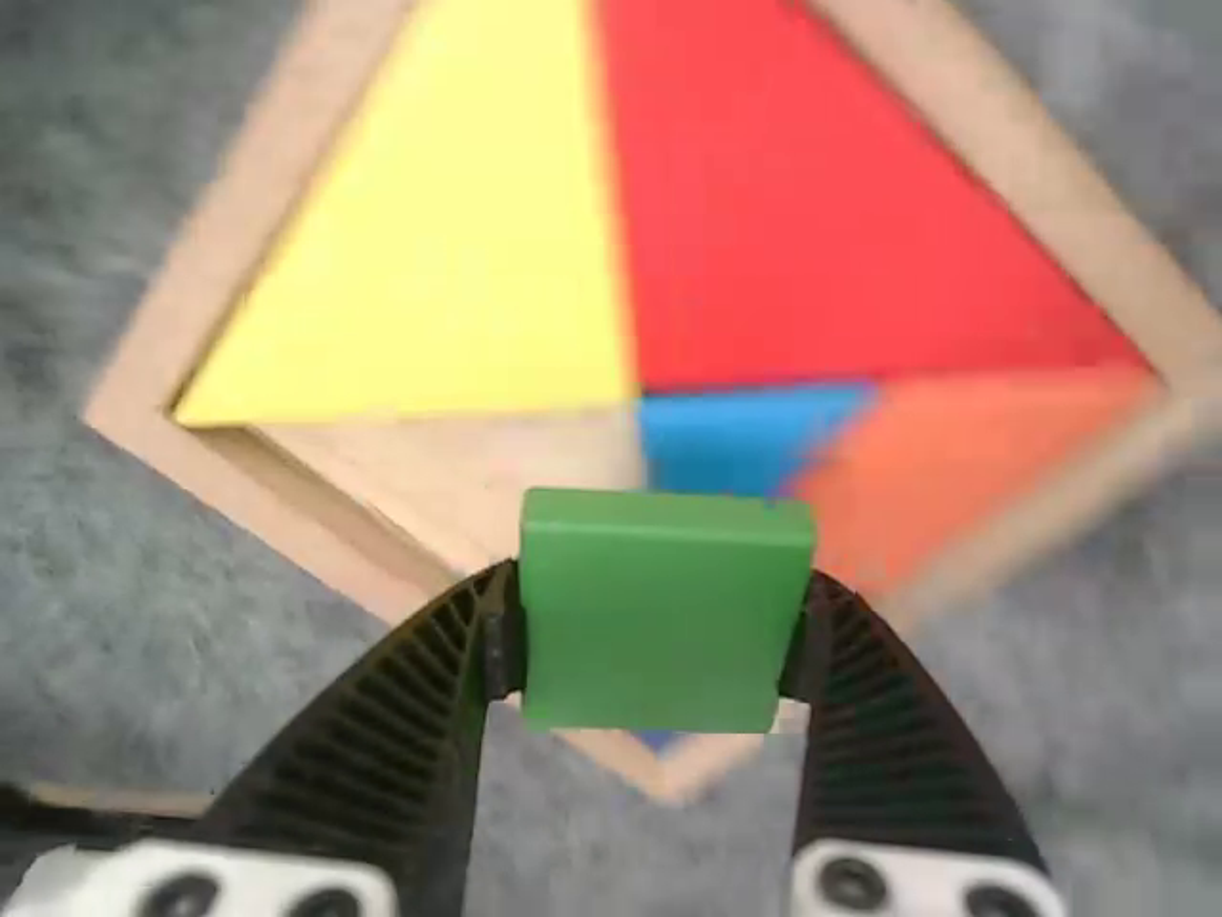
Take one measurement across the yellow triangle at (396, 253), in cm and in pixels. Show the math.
Real size ≈ 4.9 cm
Edges: (387, 56), (404, 413)
Apparent size = √((404 − 387)² + (413 − 56)²) = 357 px
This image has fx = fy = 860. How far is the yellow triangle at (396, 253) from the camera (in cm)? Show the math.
Distance = focal length × real size / apparent size = 860 × 4.9 / 357 = 11.8 cm
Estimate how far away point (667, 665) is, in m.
0.122
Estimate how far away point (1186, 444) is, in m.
0.130
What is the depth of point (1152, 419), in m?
0.127
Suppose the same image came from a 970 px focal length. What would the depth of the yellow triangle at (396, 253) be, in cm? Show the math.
Distance = focal length × real size / apparent size = 970 × 4.9 / 357 = 13.3 cm
